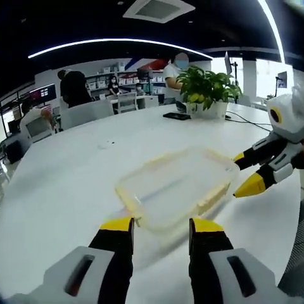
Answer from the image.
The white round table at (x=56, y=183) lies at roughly 0.288 meters from the camera.
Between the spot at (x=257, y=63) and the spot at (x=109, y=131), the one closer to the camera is the spot at (x=109, y=131).
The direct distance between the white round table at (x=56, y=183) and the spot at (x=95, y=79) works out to 5.444 meters.
